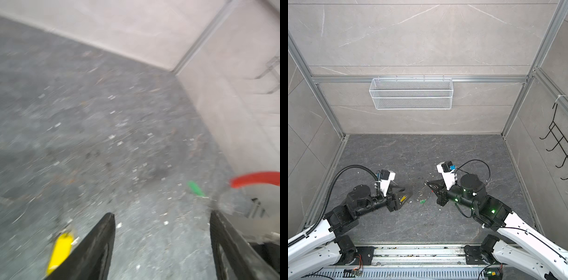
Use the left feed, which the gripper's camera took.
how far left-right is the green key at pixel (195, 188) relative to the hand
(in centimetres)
right 10.3 cm
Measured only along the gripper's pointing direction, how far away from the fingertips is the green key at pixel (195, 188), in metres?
approximately 0.294 m
